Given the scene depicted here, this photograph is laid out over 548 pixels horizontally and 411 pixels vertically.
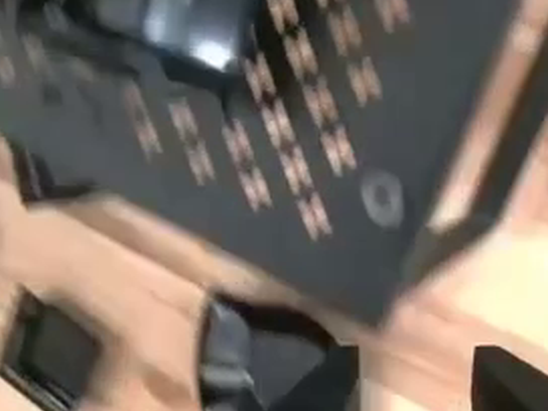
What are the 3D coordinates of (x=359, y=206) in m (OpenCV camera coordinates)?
(0.019, 0.000, 0.143)

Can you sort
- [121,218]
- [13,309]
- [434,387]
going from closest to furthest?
[434,387]
[121,218]
[13,309]

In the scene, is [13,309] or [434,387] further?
[13,309]

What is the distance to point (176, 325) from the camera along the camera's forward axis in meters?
0.362

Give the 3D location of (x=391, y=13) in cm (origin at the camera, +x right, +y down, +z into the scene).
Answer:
(2.5, -3.9, 13.5)

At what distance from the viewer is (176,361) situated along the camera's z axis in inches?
14.38

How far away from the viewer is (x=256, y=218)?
0.155 m

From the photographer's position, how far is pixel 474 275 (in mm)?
282

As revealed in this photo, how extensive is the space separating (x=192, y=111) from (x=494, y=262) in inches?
6.74

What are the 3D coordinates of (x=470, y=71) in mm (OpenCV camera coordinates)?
(39, -27, 129)

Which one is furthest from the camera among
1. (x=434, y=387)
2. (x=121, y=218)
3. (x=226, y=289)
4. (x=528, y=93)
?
(x=121, y=218)

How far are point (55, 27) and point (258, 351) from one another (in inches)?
7.22

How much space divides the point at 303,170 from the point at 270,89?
0.064 feet

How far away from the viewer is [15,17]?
18.4 centimetres

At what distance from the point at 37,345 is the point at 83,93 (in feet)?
0.872

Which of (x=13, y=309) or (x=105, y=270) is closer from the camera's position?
(x=105, y=270)

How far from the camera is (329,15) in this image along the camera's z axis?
14.2cm

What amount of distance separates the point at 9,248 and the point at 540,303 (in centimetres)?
31.0

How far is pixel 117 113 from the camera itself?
0.562 feet

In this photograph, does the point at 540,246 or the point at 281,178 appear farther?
the point at 540,246

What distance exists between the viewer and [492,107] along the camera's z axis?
10.72 inches

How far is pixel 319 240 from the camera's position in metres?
0.148

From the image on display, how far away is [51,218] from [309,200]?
0.282m
